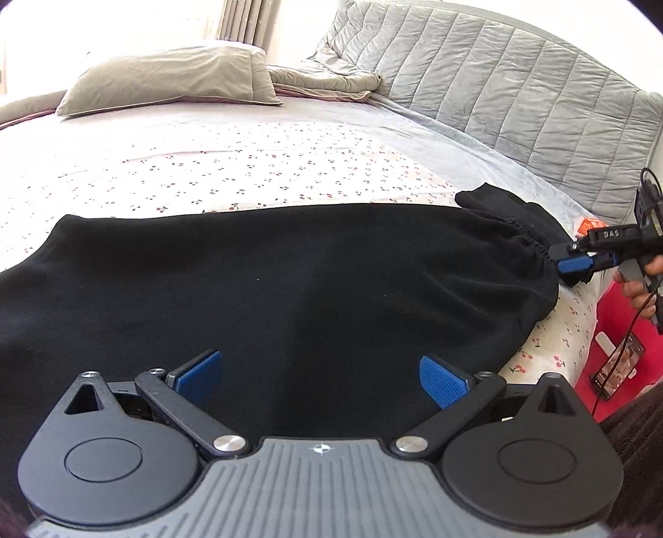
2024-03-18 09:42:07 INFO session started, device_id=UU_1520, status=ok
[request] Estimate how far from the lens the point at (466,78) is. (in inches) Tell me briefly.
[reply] Depth: 36 inches.
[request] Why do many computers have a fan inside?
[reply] A fan moves air over the hot parts so they don't overheat.
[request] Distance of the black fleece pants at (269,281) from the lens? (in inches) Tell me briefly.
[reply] Approximately 9 inches.
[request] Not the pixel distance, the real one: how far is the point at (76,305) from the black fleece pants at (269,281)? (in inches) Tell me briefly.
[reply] Looks like 6 inches.
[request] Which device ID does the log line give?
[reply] The log line gives the device ID UU_1520.
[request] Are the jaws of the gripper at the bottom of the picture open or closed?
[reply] The gripper is open, with its blue-padded jaws spread wide apart.
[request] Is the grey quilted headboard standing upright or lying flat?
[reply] Upright
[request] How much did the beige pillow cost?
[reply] Can't tell from the photo
